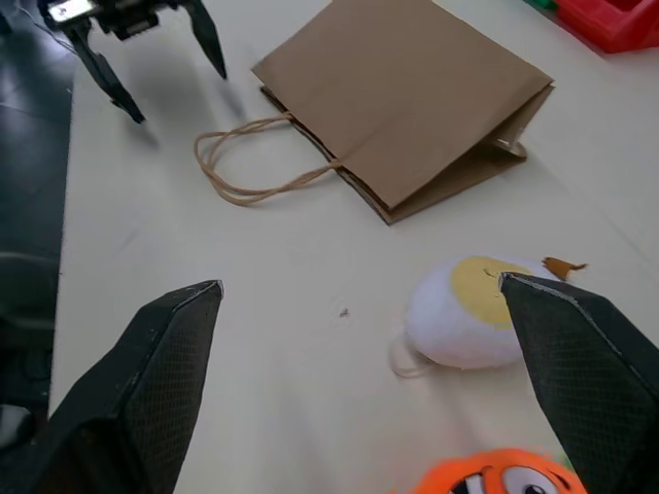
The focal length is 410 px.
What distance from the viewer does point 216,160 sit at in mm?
320

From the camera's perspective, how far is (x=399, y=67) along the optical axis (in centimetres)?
32.8

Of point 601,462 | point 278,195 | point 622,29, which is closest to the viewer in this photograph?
point 601,462

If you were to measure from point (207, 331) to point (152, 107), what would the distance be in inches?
12.55

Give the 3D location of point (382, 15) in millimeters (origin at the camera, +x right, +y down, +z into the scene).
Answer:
(51, -200, 348)

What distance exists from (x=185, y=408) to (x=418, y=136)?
27.1cm

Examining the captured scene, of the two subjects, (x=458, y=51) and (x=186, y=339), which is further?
(x=458, y=51)

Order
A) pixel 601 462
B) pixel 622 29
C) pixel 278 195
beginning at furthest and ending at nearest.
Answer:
pixel 622 29, pixel 278 195, pixel 601 462

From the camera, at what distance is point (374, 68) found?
334 millimetres

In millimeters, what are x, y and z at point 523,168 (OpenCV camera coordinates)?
(165, -65, 334)

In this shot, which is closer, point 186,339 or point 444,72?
point 186,339

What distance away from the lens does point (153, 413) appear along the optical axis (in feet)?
0.21

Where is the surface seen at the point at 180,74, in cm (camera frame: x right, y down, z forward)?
(-13.4, -16.2, 37.9)

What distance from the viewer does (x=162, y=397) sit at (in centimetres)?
6.6

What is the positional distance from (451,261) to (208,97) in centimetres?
26.2

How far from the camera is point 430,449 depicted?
0.685 feet

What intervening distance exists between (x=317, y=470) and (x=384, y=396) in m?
0.05

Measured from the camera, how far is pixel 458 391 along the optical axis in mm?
226

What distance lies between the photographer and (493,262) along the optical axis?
0.734ft

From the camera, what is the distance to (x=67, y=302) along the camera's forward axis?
9.77 inches

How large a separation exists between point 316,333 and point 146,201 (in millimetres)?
159

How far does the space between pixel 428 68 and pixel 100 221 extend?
0.892 feet

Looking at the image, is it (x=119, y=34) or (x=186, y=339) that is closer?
(x=186, y=339)
